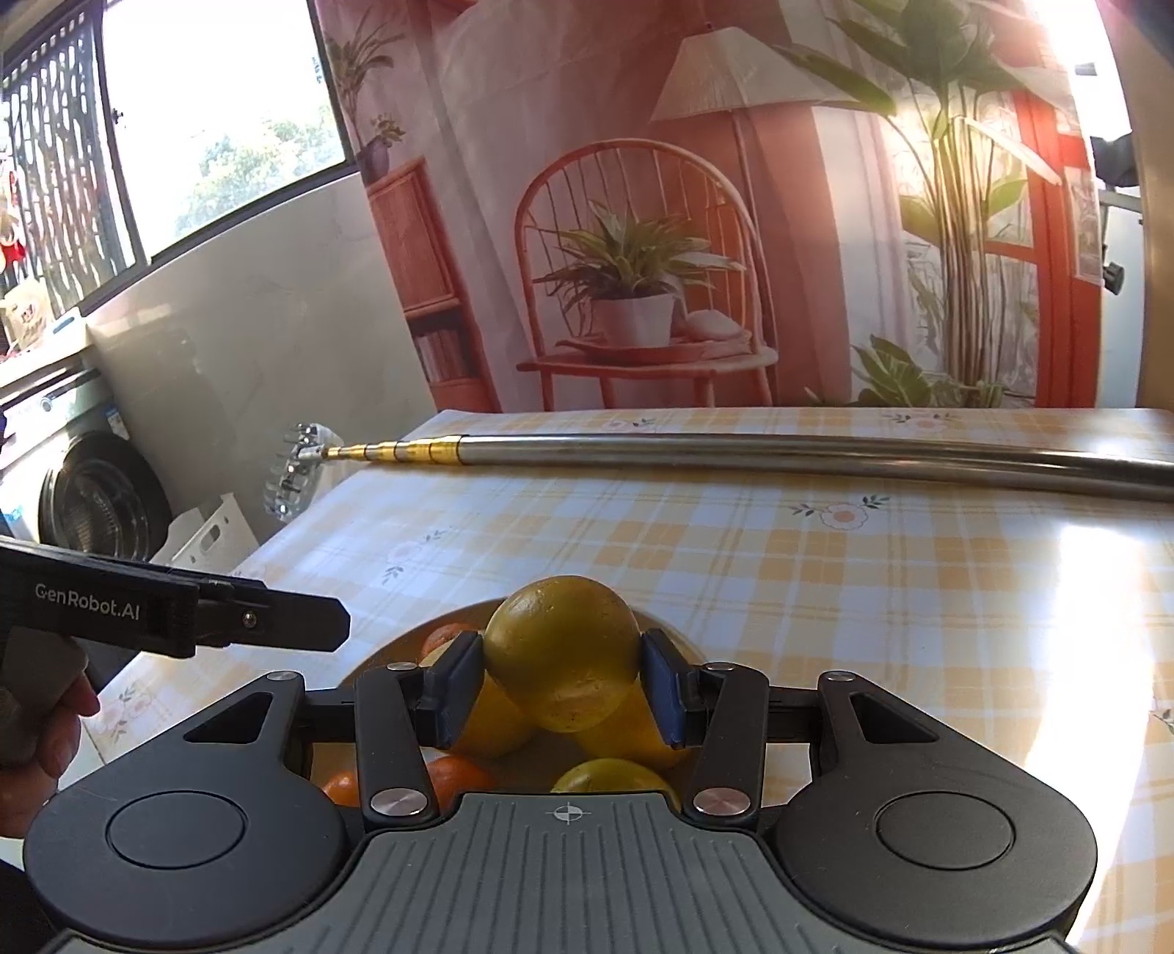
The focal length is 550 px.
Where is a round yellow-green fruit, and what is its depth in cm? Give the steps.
Pixel: (560, 643)
Endpoints: (510, 698), (622, 600)
Size in pixels = √((622 - 510)² + (698 - 600)²) = 149 px
Actual size ≈ 3.7 cm
Distance from the camera = focal length × actual size / size in pixels = 550 × 3.7 / 149 = 13.7 cm
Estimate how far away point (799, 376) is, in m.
0.740
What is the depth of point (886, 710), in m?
0.074
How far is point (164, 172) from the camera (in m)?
1.059
